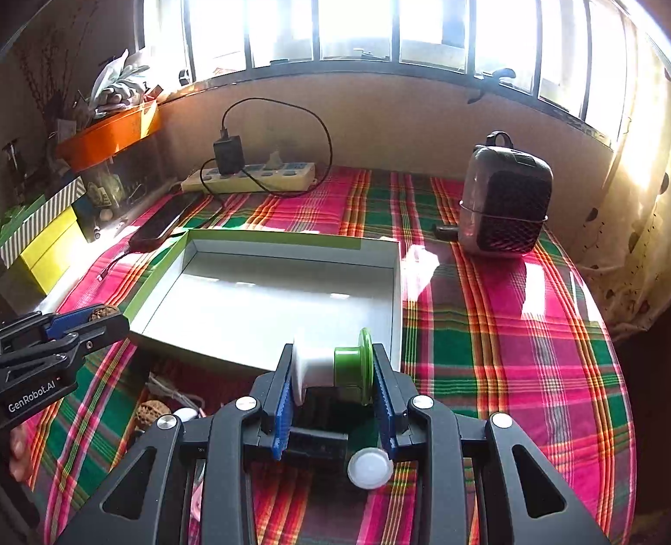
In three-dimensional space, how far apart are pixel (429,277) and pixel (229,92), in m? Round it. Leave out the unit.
0.51

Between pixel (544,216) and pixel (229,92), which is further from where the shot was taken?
pixel (229,92)

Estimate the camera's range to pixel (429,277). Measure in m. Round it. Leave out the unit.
0.27

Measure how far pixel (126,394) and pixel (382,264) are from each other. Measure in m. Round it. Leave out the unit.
0.28

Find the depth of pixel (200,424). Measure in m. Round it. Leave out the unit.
0.07

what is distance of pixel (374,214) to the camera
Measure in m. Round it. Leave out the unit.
0.36

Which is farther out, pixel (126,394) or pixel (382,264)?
pixel (382,264)

